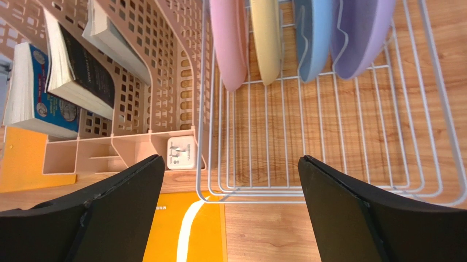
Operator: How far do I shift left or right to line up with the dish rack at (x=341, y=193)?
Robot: Right by 43 mm
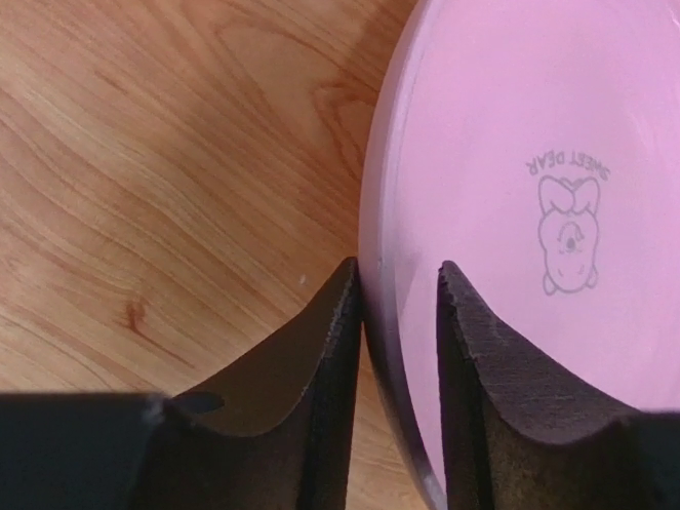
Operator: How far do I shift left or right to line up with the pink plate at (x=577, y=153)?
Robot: Right by 55 mm
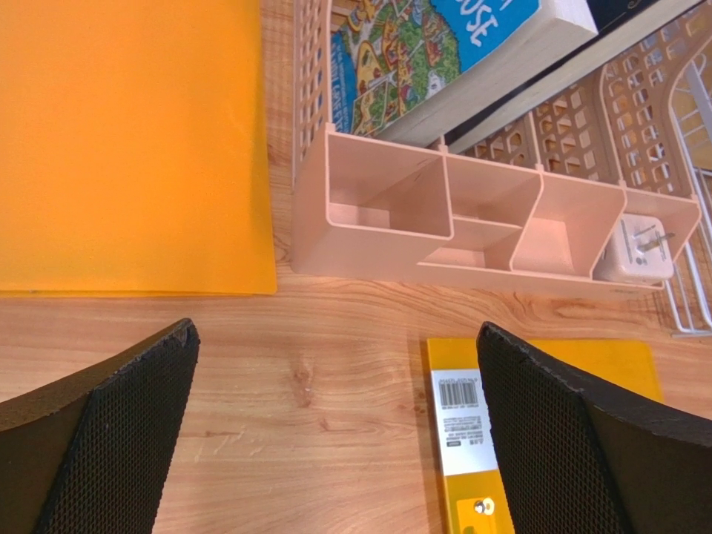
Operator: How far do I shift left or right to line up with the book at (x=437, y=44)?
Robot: Right by 58 mm
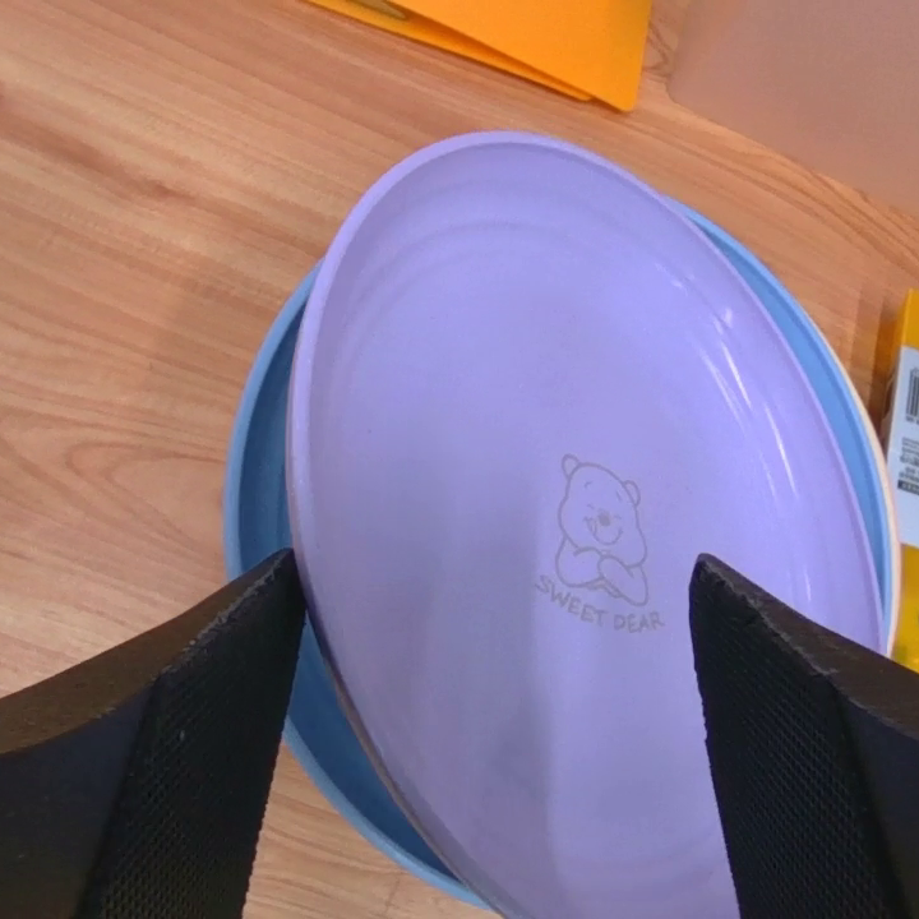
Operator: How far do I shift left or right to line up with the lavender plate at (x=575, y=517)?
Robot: Right by 17 mm
